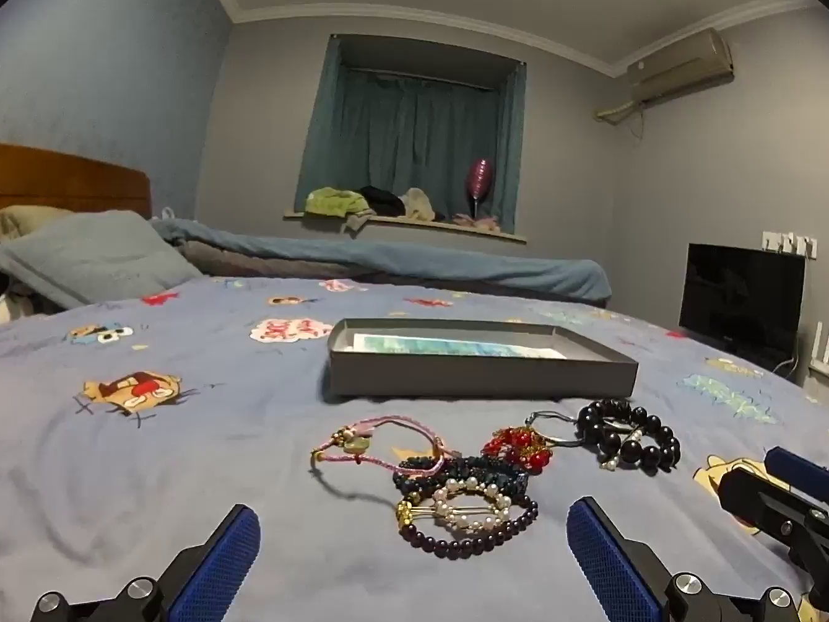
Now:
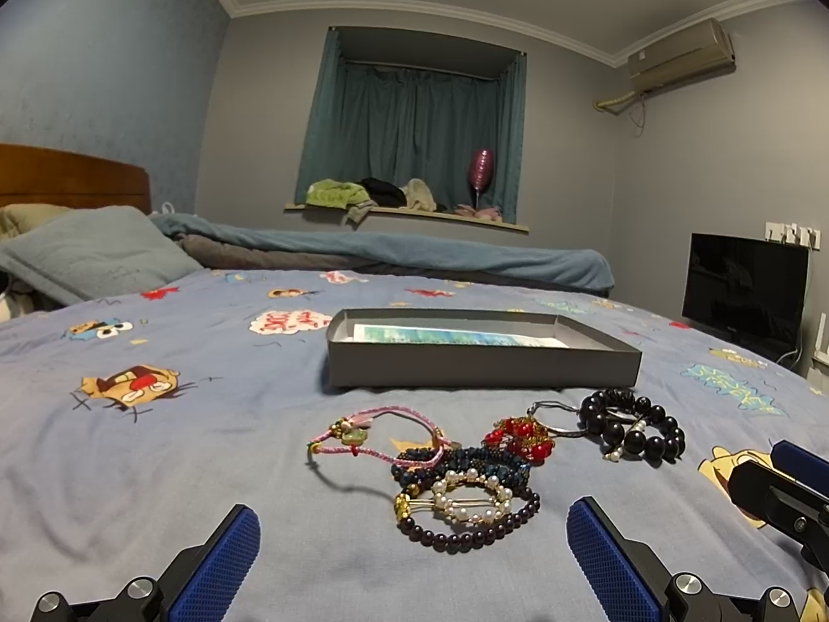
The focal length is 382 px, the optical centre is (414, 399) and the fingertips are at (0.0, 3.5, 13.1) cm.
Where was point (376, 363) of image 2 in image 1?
[376, 373]
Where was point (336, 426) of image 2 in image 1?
[338, 434]
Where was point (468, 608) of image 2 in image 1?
[470, 612]
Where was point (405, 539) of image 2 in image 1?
[407, 546]
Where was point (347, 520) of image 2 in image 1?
[351, 527]
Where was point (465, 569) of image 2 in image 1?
[467, 574]
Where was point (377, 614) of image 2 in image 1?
[382, 618]
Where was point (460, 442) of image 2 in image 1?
[460, 451]
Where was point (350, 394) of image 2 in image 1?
[352, 403]
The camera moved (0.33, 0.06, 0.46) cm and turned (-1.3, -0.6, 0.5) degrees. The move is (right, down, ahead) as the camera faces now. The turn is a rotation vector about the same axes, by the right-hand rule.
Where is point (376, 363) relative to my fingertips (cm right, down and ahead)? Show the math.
Same point in image 1: (376, 373)
Lens distortion: small
Corrected for the turn = (376, 373) rotated by (1.3, 0.6, -0.5) degrees = (380, 365)
Parallax in x = 380 - 376 = 4 px, too small to triangulate
Depth ≈ 29.3 cm
Right of the camera = (x - centre x) · depth / focal length = (376 - 414) · 29.3 / 382 = -2.9 cm
Down from the camera = (y - centre y) · depth / focal length = (363 - 399) · 29.3 / 382 = -2.8 cm
Offset = (right, down, depth) - fingertips = (-2.9, -2.8, 29.3) - (0.0, 3.5, 13.1) = (-2.9, -6.3, 16.2) cm
Would the fingertips close on that exact spot? no
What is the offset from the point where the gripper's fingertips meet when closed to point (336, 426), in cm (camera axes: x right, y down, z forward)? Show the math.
Same point in image 1: (338, 434)
Lens distortion: small
Corrected for the turn = (338, 434) rotated by (1.3, 0.6, -0.5) degrees = (343, 426)
Parallax in x = 343 - 336 = 7 px, too small to triangulate
Depth ≈ 22.1 cm
Right of the camera = (x - centre x) · depth / focal length = (336 - 414) · 22.1 / 382 = -4.5 cm
Down from the camera = (y - centre y) · depth / focal length = (426 - 399) · 22.1 / 382 = 1.6 cm
Offset = (right, down, depth) - fingertips = (-4.5, 1.6, 22.1) - (0.0, 3.5, 13.1) = (-4.5, -1.9, 9.0) cm
Would the fingertips close on that exact spot? no
